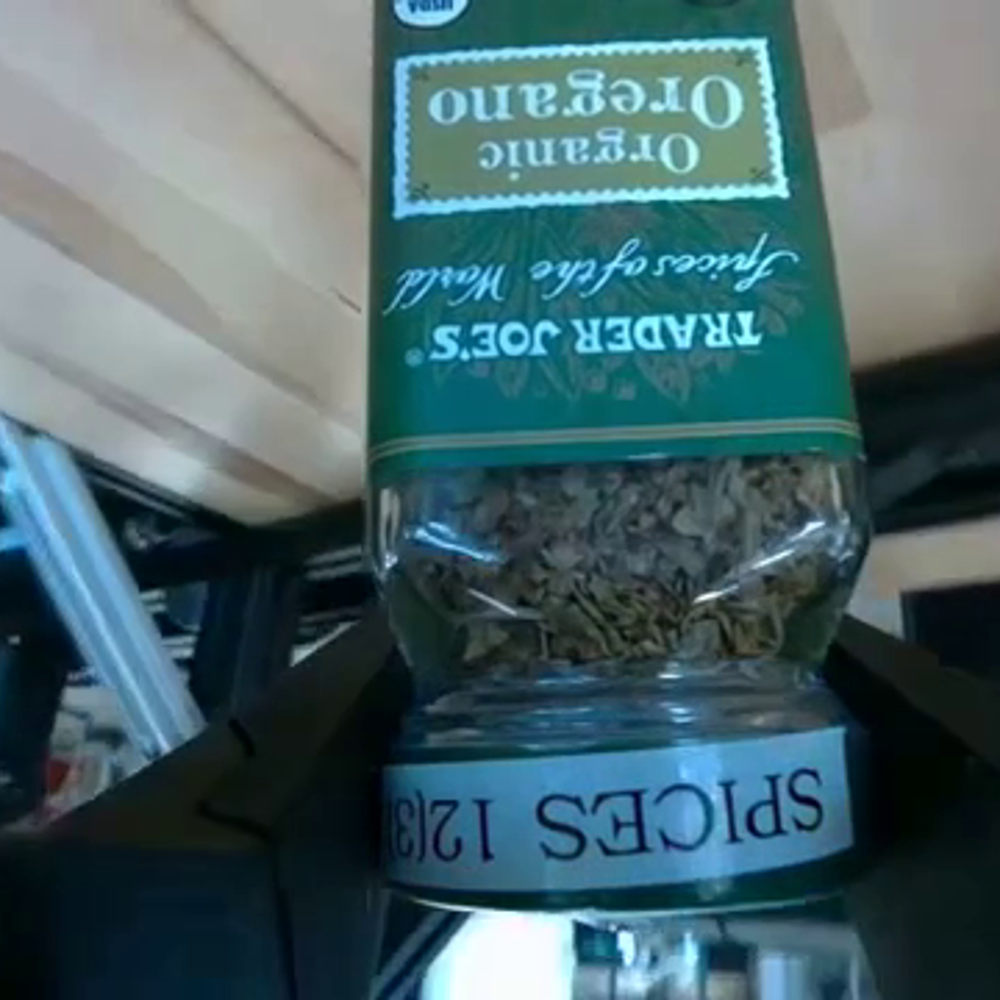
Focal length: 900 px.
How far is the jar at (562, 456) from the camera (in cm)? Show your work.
Actual size: about 4.1 cm
Endpoints: (370, 456), (859, 456)
Size in the image = 859 - 370 = 489 px
Depth = focal length * actual size / size in the image = 900 * 4.1 / 489 = 7.5 cm
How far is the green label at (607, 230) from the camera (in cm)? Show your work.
Actual size: about 3.9 cm
Endpoints: (373, 244), (822, 218)
Size in the image = sqrt((822 - 373)^2 + (244 - 218)^2) = 450 px
Depth = focal length * actual size / size in the image = 900 * 3.9 / 450 = 7.8 cm
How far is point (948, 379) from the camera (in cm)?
22.6
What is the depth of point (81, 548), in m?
0.312
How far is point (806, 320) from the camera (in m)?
0.075
